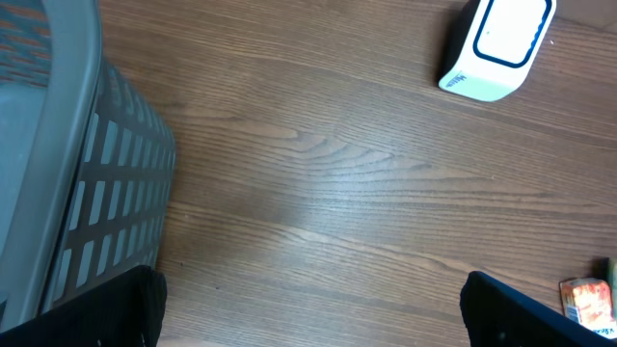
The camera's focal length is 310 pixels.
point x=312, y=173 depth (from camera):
40.9 centimeters
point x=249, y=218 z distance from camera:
39.9 centimeters
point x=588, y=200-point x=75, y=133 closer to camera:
point x=75, y=133
